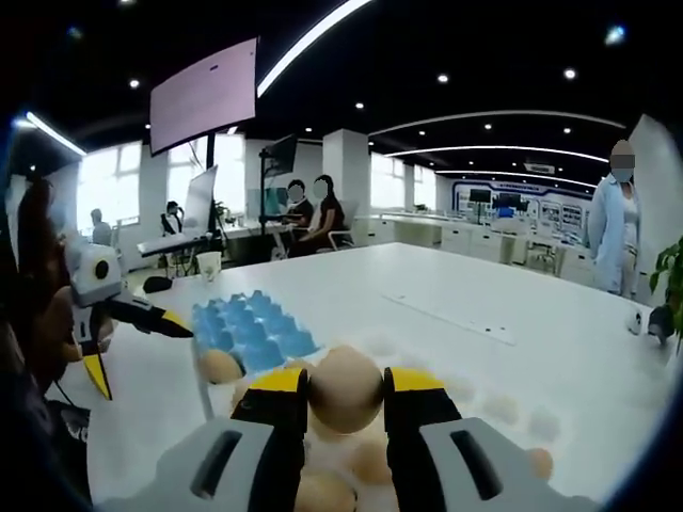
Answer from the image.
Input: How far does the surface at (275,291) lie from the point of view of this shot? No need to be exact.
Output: 0.5 metres.
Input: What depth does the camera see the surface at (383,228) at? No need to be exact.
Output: 3.3 metres.
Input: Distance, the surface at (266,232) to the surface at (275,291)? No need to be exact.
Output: 1.8 metres.
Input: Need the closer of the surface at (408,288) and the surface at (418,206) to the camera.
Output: The surface at (408,288).
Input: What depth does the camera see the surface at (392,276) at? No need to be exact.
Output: 0.6 metres.
